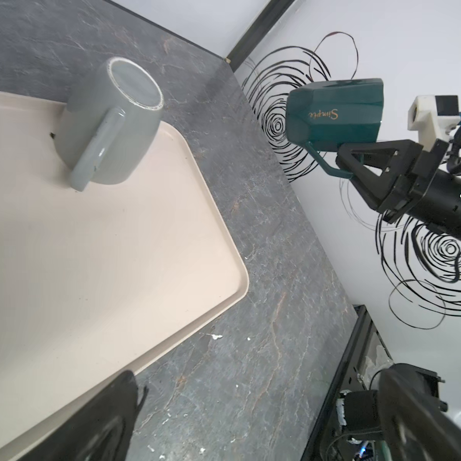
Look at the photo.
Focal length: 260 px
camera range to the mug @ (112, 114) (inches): 8.8
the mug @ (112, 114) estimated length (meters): 0.124
